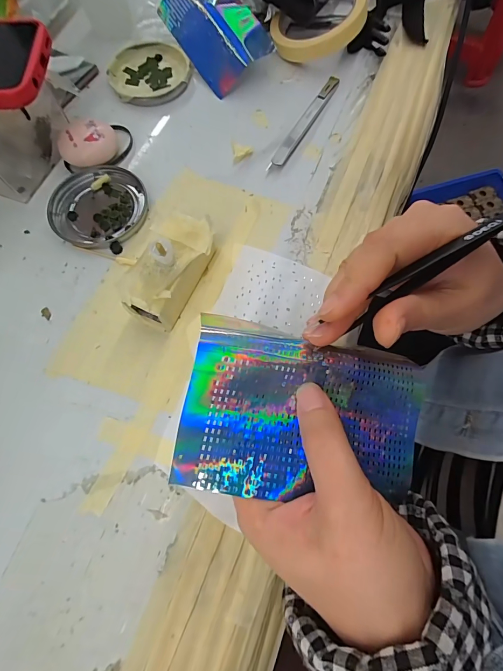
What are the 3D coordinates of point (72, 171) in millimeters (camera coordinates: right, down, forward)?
(-158, -147, 308)

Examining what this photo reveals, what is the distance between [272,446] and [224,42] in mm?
375

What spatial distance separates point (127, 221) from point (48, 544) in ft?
0.767

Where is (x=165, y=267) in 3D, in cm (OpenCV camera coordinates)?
(-5.9, -4.8, 24.0)

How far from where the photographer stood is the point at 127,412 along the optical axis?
0.813 feet

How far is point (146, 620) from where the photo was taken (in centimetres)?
21.0

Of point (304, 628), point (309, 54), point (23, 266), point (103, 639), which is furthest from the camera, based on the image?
point (309, 54)

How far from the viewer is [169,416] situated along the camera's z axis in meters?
0.244

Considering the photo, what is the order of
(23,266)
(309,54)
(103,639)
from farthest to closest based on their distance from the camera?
(309,54)
(23,266)
(103,639)

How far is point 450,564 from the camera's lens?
0.143 m

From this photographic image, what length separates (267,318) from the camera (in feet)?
0.856

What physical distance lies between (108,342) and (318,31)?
40.9cm

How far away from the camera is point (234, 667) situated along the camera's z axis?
0.197 metres

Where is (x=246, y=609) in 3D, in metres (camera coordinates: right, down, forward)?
(-0.002, 0.153, 0.204)

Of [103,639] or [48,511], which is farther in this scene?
[48,511]

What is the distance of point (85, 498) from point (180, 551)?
0.227ft

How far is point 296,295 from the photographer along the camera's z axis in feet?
0.865

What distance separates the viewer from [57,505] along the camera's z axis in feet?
0.764

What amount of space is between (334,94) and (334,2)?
0.121 m

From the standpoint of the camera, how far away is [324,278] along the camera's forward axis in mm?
266

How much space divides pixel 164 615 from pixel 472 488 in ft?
0.712

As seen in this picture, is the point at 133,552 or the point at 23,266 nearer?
the point at 133,552

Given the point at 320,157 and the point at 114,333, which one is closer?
the point at 114,333
